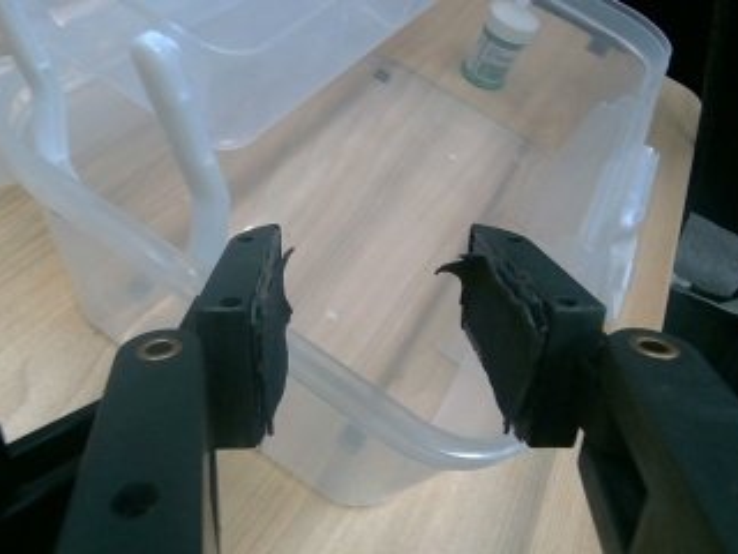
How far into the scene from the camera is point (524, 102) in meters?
0.424

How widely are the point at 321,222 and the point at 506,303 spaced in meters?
0.202

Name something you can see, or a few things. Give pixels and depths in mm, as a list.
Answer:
- bottle [501, 42]: 390 mm

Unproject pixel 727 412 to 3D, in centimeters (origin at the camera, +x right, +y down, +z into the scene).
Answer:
(4.3, 1.6, 6.3)

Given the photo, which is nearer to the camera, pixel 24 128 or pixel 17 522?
pixel 17 522

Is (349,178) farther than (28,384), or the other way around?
(349,178)

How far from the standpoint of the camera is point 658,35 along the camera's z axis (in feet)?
1.030

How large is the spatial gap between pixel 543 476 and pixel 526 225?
163 mm

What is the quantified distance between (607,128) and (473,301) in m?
0.207

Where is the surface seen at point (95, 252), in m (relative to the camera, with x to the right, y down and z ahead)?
(-0.093, -0.008, 0.165)

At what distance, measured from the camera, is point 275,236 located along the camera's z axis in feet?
0.357

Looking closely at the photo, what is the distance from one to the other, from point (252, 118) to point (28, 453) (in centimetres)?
9.0

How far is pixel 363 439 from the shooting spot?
6.15 inches

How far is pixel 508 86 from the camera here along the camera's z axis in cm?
43.0

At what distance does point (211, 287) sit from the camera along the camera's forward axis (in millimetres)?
86

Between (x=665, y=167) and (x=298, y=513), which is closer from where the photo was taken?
(x=298, y=513)

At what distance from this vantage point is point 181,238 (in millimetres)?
251

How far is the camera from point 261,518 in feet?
0.636
